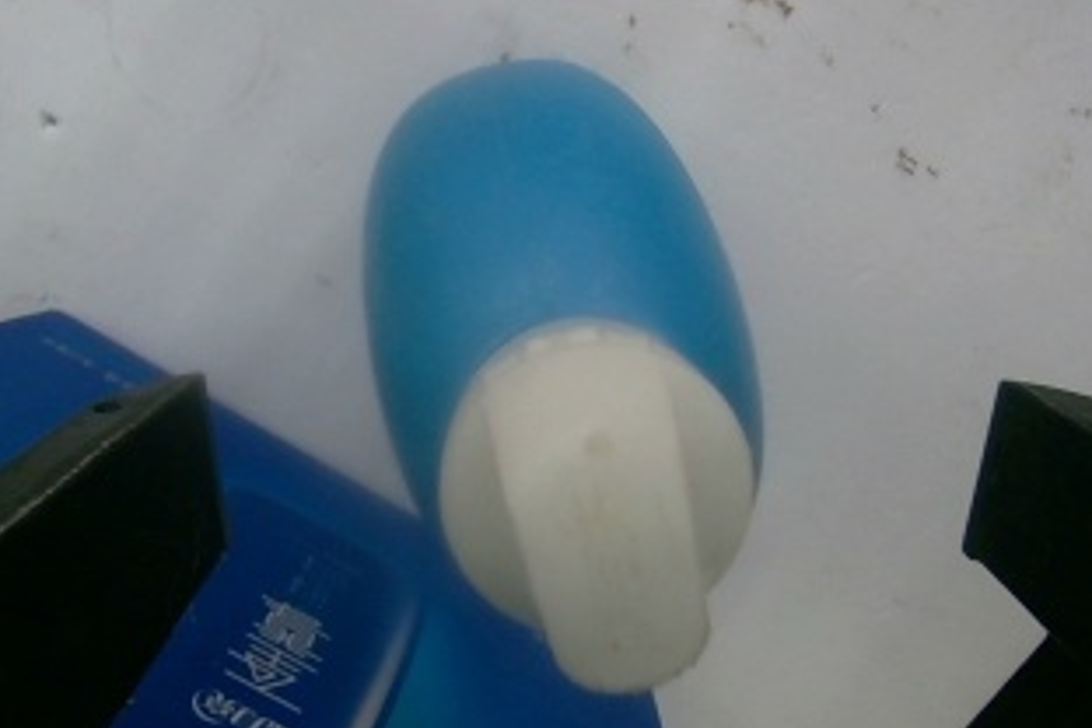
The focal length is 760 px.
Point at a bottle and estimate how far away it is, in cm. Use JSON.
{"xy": [561, 330], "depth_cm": 8.2}
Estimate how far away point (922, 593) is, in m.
0.292
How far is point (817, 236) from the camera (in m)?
0.258
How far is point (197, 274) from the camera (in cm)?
25.9
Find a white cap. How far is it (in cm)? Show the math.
Position in the image: (596, 474)
Edges: (481, 377), (706, 593)
Apparent size = sqrt((706 - 481)^2 + (593 - 377)^2) = 312 px
Physical size ≈ 3.1 cm
Depth = focal length * physical size / apparent size = 760 * 3.1 / 312 = 7.6 cm
